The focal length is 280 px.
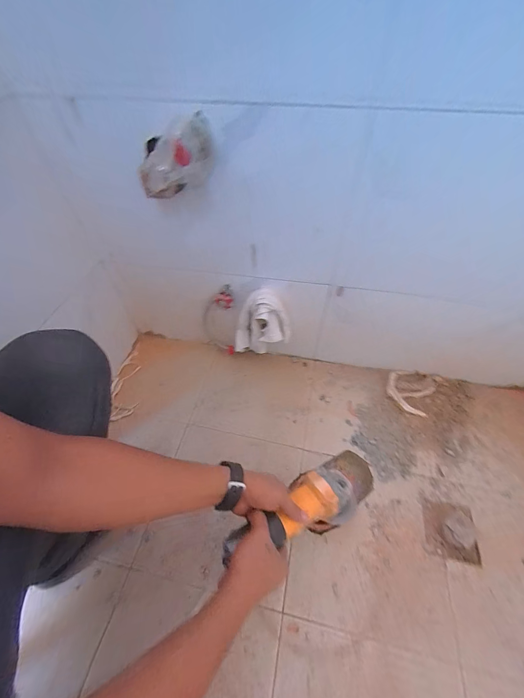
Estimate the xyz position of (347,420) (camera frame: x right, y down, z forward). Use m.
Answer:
(0.225, 0.189, 0.726)

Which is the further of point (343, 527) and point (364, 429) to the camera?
point (364, 429)

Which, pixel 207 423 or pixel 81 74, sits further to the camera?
pixel 207 423

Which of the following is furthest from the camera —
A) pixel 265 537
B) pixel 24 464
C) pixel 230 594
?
pixel 265 537

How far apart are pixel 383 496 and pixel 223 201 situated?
718 millimetres

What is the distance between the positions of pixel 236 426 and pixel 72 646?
47.6 cm

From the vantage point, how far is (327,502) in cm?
46.5

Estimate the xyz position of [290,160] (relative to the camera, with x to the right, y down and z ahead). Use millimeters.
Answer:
(50, -327, 480)

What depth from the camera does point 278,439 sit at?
694 mm

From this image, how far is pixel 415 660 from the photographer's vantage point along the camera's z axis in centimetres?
46.9

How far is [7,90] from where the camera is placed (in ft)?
1.568

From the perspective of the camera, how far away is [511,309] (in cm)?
61.1

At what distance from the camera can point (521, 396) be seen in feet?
2.552

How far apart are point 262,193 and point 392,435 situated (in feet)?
2.087

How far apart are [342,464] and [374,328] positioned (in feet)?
1.189

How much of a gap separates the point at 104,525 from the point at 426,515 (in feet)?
2.091

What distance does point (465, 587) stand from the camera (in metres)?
0.531

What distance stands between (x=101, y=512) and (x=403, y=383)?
2.458ft

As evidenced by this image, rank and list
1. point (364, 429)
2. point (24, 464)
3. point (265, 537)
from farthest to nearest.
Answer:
point (364, 429) > point (265, 537) > point (24, 464)

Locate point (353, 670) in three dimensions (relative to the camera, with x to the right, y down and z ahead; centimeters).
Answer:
(15.1, 53.3, 45.8)

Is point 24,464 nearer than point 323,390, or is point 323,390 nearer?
point 24,464

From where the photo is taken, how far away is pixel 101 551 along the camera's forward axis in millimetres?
551

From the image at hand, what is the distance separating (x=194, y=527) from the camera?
574 mm
